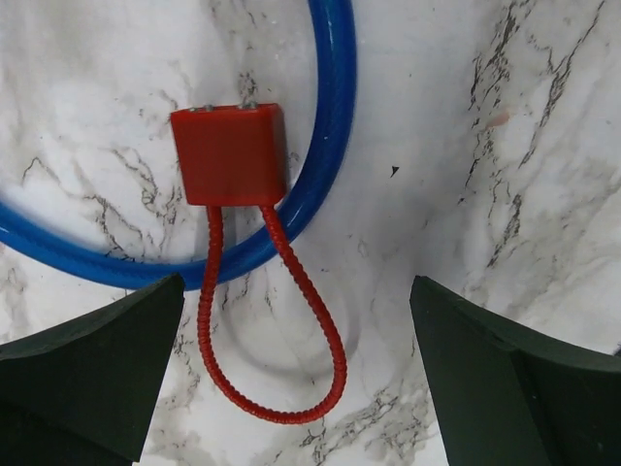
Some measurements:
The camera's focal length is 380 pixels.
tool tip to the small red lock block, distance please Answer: About 6.0 centimetres straight-line.
